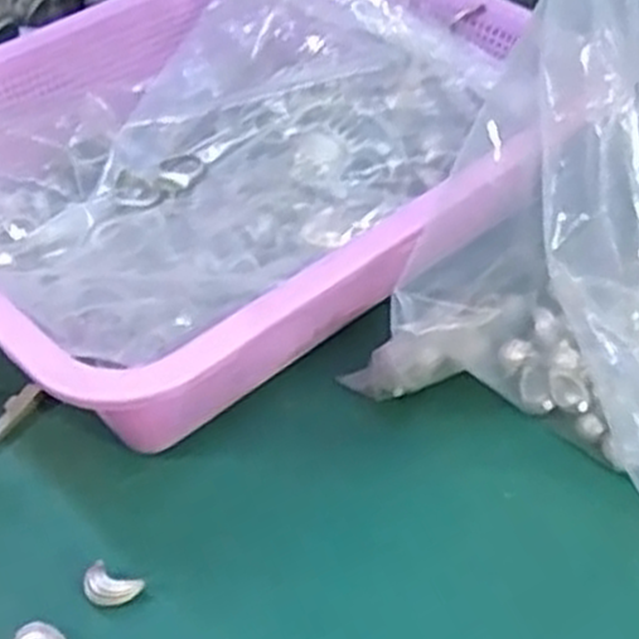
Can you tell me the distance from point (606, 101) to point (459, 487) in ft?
0.563

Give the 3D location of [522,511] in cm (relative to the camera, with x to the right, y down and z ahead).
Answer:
(7.7, 7.3, 37.3)

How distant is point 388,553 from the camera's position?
14.10 inches

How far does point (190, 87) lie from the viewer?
1.538 feet

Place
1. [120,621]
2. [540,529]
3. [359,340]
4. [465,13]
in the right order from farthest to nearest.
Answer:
[465,13] → [359,340] → [540,529] → [120,621]

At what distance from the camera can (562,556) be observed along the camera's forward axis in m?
0.362

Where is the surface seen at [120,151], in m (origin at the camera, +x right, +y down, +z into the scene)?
(-0.097, -0.081, 0.456)

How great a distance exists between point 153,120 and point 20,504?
19.2cm

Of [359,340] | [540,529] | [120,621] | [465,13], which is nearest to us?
[120,621]

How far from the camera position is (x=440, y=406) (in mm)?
402

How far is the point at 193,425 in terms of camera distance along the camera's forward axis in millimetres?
369

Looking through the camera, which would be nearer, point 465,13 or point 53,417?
point 53,417

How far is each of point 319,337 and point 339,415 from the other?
34 millimetres

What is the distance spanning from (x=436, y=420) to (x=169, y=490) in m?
0.113

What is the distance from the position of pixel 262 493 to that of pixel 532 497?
104mm

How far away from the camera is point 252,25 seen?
47.8 centimetres

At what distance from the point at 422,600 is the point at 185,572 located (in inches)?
3.35

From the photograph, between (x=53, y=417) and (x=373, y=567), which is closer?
(x=373, y=567)

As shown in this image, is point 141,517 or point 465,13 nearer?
point 141,517

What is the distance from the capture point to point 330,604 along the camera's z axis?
343 mm

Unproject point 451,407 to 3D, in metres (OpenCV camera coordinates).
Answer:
(0.054, 0.036, 0.401)

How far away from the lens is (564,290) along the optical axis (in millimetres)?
266

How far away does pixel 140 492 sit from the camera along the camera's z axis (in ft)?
1.206
